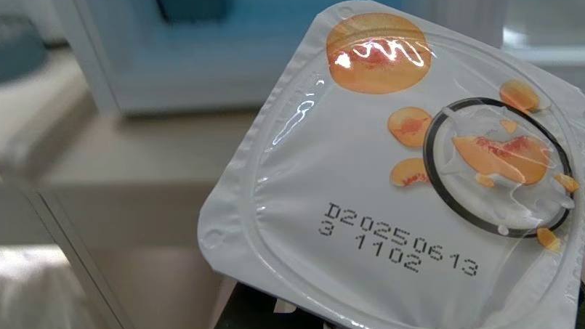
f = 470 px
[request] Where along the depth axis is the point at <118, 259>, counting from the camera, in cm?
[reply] 62.6
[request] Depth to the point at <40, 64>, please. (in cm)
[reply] 71.3
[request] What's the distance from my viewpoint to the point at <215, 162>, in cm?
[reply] 48.0
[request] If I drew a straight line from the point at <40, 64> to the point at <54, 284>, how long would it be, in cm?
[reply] 33.9
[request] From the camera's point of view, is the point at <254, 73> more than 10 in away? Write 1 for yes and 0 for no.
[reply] 1
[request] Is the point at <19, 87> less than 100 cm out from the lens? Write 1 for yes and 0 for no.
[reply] 1
